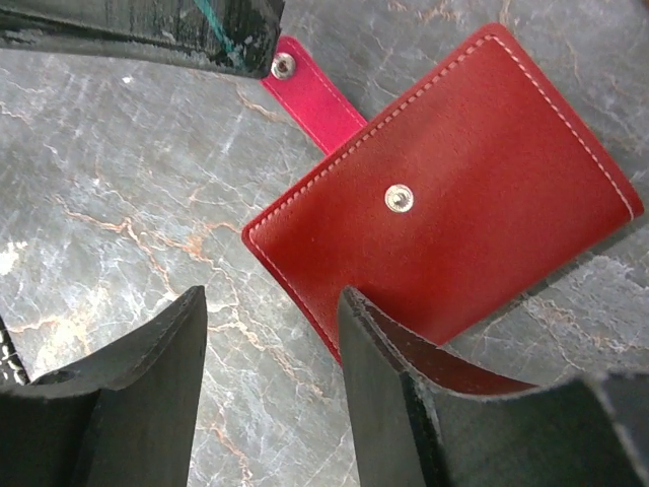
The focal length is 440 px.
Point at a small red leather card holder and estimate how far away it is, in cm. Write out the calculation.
Location: (474, 188)
Opposite edges: (311, 321), (573, 111)
Apparent size = √((573 - 311)² + (321 - 111)²) = 336 px
Actual size ≈ 10.2 cm
Depth = focal length · actual size / apparent size = 440 · 10.2 / 336 = 13.4 cm
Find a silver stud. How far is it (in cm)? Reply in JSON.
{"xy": [400, 195], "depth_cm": 14.2}
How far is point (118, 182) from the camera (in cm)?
23.6
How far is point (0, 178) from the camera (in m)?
0.282
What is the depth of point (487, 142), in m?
0.131
